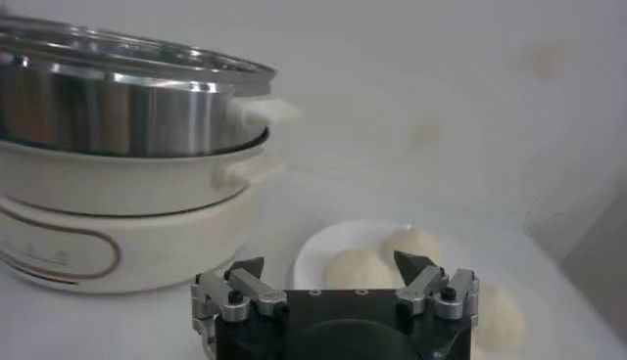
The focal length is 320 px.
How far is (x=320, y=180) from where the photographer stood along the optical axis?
27.42 inches

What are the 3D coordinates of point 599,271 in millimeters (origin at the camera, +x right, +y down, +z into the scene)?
(546, 165, 616)

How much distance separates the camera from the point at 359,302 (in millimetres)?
156

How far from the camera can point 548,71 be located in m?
0.544

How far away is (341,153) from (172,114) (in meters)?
0.460

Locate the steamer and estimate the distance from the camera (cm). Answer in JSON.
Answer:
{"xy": [118, 211], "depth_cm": 24.1}

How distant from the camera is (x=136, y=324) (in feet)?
0.930

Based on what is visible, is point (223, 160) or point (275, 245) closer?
point (223, 160)

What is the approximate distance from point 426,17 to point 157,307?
1.941ft

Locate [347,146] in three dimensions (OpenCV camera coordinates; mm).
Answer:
(64, -81, 658)

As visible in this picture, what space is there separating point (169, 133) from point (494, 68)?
0.555 m

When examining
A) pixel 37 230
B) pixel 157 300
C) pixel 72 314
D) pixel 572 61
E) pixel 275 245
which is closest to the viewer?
pixel 37 230

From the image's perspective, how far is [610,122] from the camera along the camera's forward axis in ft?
1.799

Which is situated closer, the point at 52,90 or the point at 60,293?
the point at 52,90

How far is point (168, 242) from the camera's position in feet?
0.878

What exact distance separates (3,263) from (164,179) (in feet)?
0.592

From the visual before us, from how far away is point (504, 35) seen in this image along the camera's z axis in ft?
1.777

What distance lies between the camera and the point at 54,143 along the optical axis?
0.213 metres
